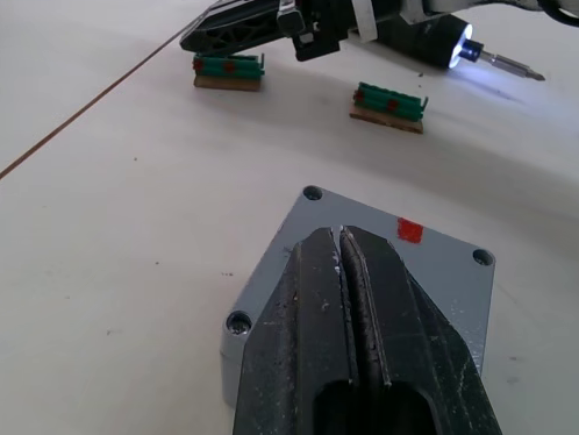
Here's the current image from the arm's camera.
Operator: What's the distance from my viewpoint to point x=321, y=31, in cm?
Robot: ~27.4 centimetres
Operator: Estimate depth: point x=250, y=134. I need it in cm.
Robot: ~28.2 centimetres
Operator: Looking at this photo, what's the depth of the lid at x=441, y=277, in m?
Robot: ~0.158 metres
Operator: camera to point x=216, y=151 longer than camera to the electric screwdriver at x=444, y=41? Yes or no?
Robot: no
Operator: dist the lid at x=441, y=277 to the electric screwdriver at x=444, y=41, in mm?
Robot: ~255 millimetres
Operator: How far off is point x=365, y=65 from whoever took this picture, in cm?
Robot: ~35.5 centimetres
